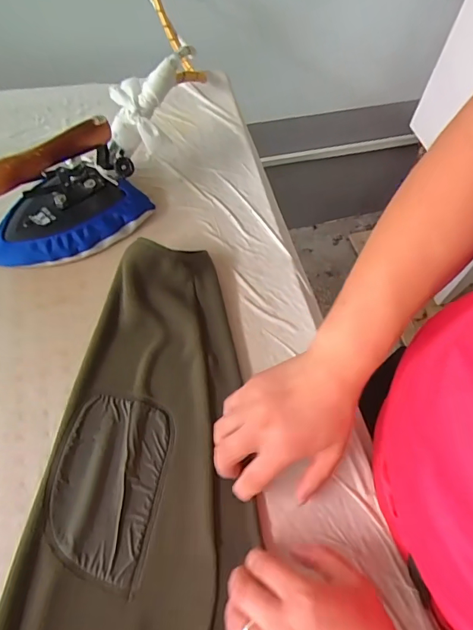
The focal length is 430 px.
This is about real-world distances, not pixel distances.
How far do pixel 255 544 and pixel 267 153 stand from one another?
4.087 ft

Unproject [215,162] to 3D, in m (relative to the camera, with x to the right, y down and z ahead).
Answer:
(-0.032, -0.227, 0.656)

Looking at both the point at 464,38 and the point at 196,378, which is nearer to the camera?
the point at 196,378

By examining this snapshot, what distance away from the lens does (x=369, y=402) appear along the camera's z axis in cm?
45.9

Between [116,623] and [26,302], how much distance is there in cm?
35.4

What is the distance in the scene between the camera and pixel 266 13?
1.151 meters

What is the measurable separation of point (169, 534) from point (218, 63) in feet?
3.686

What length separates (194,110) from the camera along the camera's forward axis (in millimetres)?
720

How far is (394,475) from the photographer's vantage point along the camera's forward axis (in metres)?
0.356

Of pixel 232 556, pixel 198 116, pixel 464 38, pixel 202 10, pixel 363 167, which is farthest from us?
pixel 363 167

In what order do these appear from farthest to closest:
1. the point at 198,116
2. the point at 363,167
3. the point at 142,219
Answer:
the point at 363,167 > the point at 198,116 > the point at 142,219

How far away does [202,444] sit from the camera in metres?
0.423

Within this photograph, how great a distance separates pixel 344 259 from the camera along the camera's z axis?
1711 millimetres

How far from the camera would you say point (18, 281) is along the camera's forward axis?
52.7cm

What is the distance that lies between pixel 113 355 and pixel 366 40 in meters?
1.128

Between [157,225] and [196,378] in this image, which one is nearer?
[196,378]

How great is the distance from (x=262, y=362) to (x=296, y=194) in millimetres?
1216

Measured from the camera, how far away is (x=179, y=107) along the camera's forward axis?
28.14 inches

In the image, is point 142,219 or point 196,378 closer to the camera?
point 196,378

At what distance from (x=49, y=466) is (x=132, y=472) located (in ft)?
0.260

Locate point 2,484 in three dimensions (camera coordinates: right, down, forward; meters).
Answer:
(-0.226, 0.164, 0.404)

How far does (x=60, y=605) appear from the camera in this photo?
34.7cm

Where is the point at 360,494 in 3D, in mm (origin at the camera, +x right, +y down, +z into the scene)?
(122, 177, 409)
